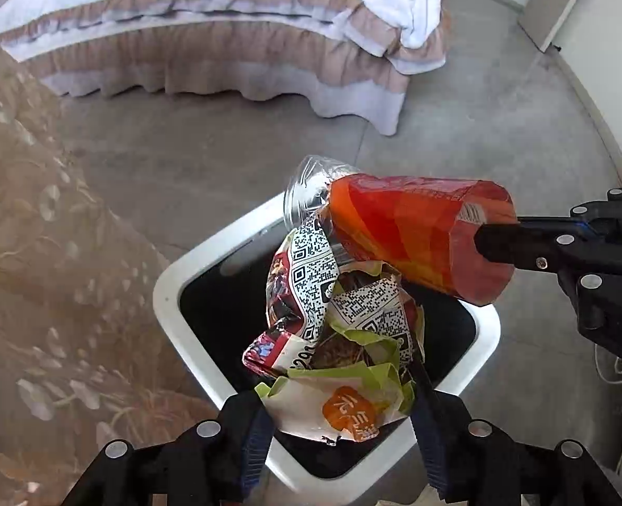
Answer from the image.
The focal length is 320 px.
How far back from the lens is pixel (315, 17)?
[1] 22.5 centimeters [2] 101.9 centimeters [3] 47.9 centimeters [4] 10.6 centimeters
[3] 47.9 centimeters
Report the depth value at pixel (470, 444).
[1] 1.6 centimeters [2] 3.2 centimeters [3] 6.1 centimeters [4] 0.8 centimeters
[3] 6.1 centimeters
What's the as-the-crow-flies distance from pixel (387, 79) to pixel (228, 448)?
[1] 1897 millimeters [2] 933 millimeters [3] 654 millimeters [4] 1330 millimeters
[3] 654 millimeters
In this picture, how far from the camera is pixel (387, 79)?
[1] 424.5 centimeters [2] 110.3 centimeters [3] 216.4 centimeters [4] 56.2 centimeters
[4] 56.2 centimeters
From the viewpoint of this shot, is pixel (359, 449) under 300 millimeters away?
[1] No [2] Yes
[2] Yes
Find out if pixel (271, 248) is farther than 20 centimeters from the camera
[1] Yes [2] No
[1] Yes
